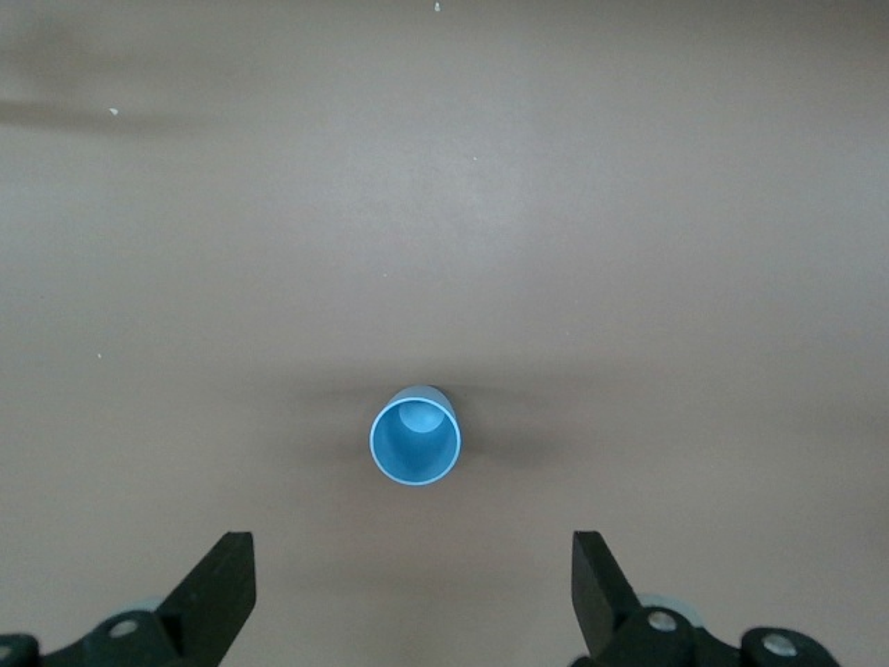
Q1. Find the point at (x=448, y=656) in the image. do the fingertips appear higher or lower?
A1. higher

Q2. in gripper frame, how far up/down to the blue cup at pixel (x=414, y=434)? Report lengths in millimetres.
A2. 71 down

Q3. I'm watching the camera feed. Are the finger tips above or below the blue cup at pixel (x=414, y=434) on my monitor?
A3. below

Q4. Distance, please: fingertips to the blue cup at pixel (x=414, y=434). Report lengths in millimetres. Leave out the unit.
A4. 400

